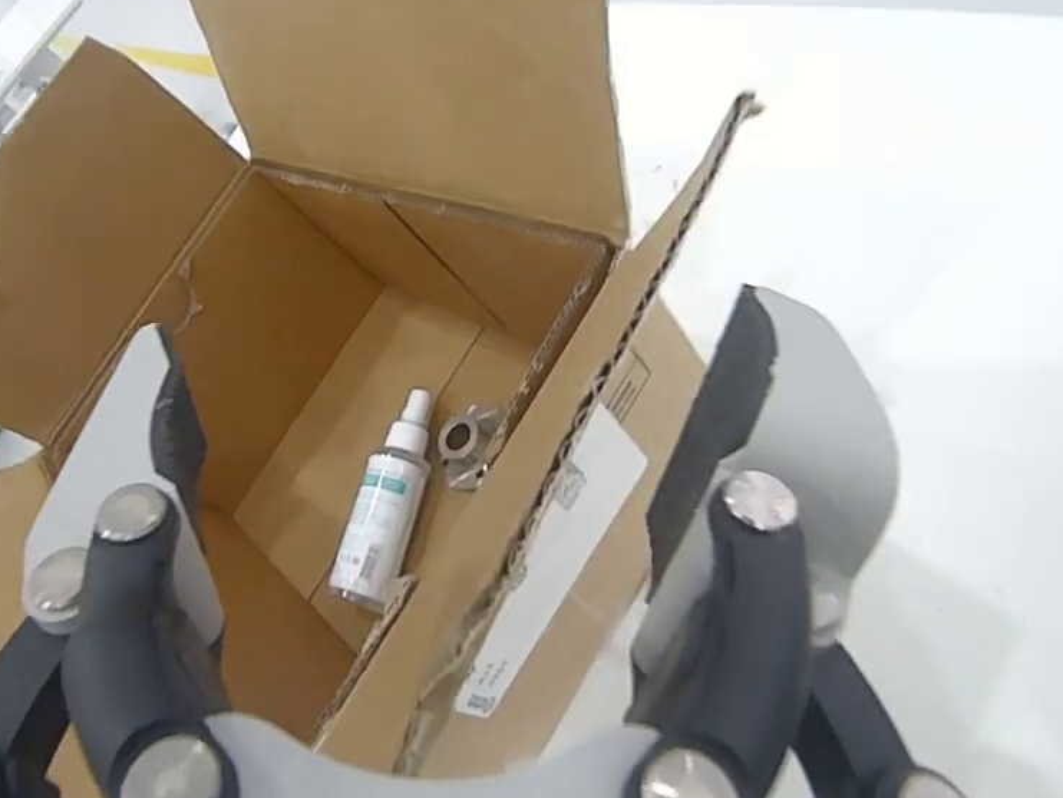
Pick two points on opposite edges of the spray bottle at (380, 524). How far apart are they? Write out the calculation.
True size ≈ 13.5 cm
Edge pixels: (356, 601), (424, 389)
Size in pixels = √((424 − 356)² + (601 − 389)²) = 223 px
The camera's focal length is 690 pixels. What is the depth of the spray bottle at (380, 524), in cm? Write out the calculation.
Distance = focal length × true size / size in pixels = 690 × 13.5 / 223 = 41.8 cm
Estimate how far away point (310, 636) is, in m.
0.402
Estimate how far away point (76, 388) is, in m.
0.430
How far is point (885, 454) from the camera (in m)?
0.083
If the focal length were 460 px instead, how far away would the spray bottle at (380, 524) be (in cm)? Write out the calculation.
Distance = focal length × true size / size in pixels = 460 × 13.5 / 223 = 27.8 cm
